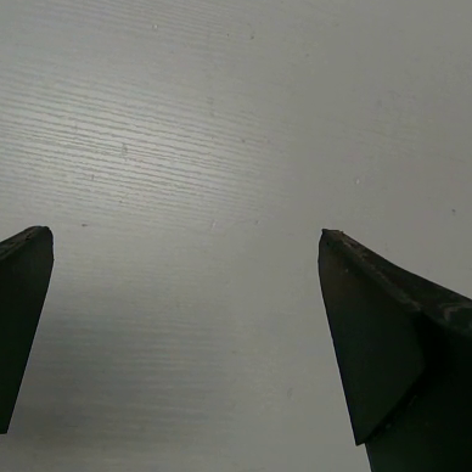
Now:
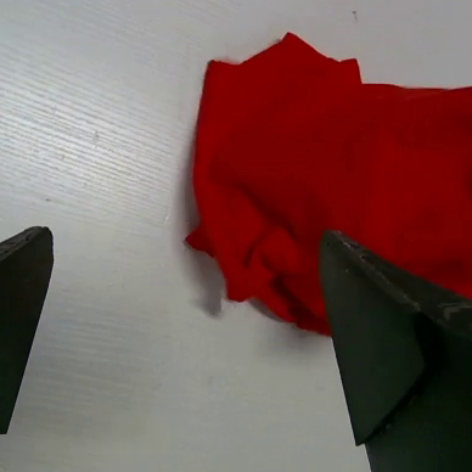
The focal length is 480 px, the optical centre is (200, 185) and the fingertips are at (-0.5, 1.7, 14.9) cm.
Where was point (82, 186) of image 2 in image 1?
[117, 205]
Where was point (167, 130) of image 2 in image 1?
[200, 130]
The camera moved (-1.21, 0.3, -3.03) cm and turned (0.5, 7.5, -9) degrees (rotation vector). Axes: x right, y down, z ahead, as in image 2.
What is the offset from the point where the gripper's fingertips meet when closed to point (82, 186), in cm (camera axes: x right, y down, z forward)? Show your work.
In image 1: (117, 205)
Lens distortion: small
Corrected for the turn = (117, 205) rotated by (-0.5, -7.5, 9) degrees = (48, 191)
Shift in x = 48 - 82 = -34 px
Pixels from centre = 48 - 200 = -152 px
Depth = (focal length · move right - pixels from centre · move ahead) / shift = (480 · (-1.21) - (-152) · (-3.03)) / (-34) = (-580.8 - 460.56) / (-34) = -1041.36 / (-34) = 30.6 cm
Right of the camera = (x - centre x) · depth / focal length = (82 - 200) · 30.6 / 480 = -7.5 cm
Down from the camera = (y - centre y) · depth / focal length = (186 - 185) · 30.6 / 480 = 0.1 cm
From the fingertips = (right, down, depth) - fingertips = (-7.5, 0.1, 30.6) - (-0.5, 1.7, 14.9) = (-7.0, -1.6, 15.7) cm
If I closed now, would that point be between the fingertips? no
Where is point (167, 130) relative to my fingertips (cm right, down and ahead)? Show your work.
In image 1: (200, 130)
Lens distortion: small
Corrected for the turn = (200, 130) rotated by (-0.5, -7.5, 9) degrees = (145, 130)
Shift in x = 145 - 167 = -22 px
Pixels from centre = 145 - 200 = -55 px
Depth = (focal length · move right - pixels from centre · move ahead) / shift = (480 · (-1.21) - (-55) · (-3.03)) / (-22) = (-580.8 - 166.65) / (-22) = -747.45 / (-22) = 34.0 cm
Right of the camera = (x - centre x) · depth / focal length = (167 - 200) · 34.0 / 480 = -2.3 cm
Down from the camera = (y - centre y) · depth / focal length = (130 - 185) · 34.0 / 480 = -3.9 cm
From the fingertips = (right, down, depth) - fingertips = (-2.3, -3.9, 34.0) - (-0.5, 1.7, 14.9) = (-1.8, -5.6, 19.1) cm
If I closed now, would that point be between the fingertips? no
